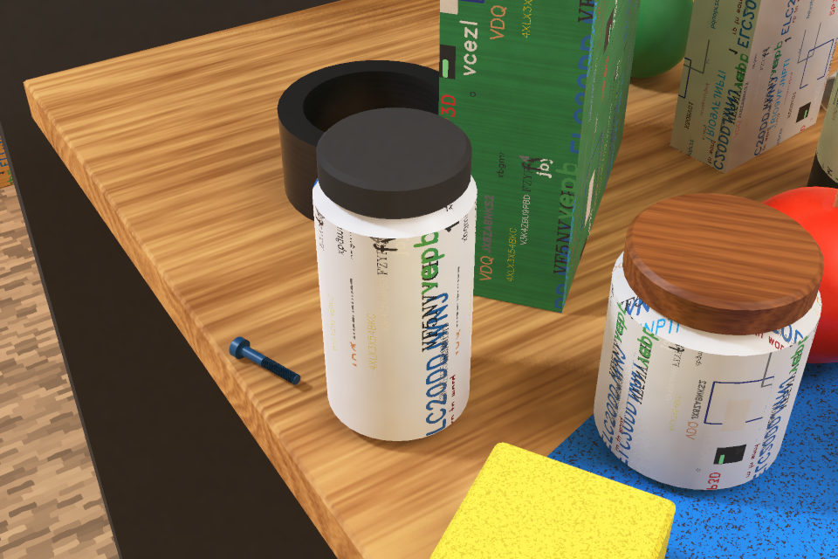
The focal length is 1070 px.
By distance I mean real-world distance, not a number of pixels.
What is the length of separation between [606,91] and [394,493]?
216 mm

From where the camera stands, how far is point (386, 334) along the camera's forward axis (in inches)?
15.72

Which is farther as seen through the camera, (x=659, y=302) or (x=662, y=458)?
(x=662, y=458)

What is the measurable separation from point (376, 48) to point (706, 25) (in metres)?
0.242

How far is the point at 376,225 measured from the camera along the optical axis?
0.372m

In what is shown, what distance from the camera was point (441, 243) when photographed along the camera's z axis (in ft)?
1.243

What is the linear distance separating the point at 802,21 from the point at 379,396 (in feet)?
1.079

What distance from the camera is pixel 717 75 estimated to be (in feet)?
1.897

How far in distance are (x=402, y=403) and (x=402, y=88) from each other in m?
0.239

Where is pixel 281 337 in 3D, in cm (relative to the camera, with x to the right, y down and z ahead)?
(-6.4, 2.7, 49.4)

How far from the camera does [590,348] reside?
487 millimetres

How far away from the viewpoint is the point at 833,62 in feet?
2.330

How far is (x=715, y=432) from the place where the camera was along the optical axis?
0.394 meters

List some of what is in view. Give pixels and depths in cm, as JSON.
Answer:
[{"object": "jar", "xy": [706, 339], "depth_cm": 37.2}]

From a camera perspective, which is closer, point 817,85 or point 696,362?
point 696,362

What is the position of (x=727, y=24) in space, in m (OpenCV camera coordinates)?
(0.162, -0.134, 0.560)

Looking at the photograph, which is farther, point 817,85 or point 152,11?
point 152,11

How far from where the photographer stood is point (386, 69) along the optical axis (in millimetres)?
600
